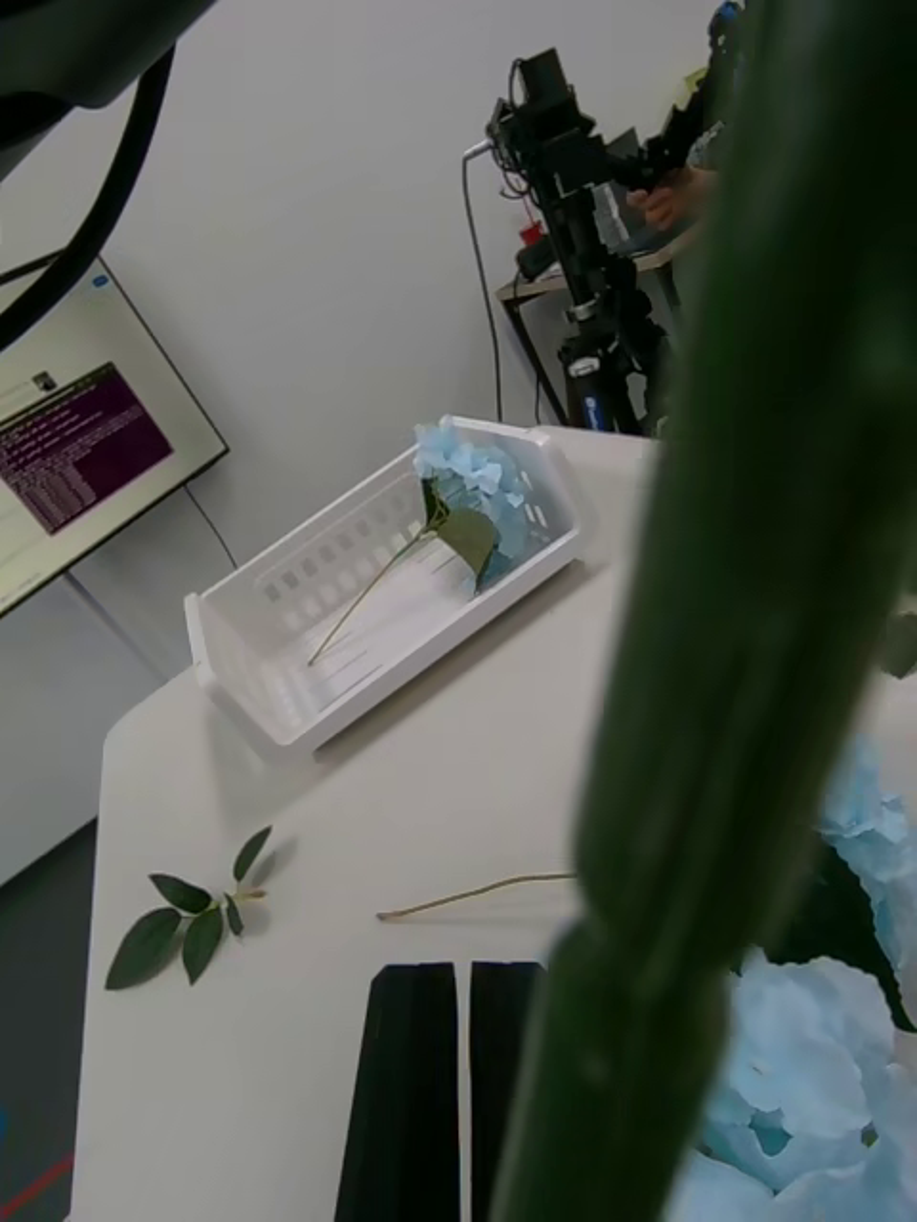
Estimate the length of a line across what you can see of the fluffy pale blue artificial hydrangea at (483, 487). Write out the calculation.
Physical span ≈ 7.3 cm
Edge pixels: (452, 506), (516, 468)
Apparent span = √((516 - 452)² + (506 - 468)²) = 74 px
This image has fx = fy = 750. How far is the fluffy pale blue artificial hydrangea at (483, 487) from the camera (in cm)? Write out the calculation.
Distance = focal length · physical span / apparent span = 750 · 7.3 / 74 = 74.0 cm
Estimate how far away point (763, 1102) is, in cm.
20.8
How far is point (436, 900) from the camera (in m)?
0.465
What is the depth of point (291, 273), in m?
2.093
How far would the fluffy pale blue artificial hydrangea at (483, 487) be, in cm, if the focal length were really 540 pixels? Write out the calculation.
Distance = focal length · physical span / apparent span = 540 · 7.3 / 74 = 53.3 cm
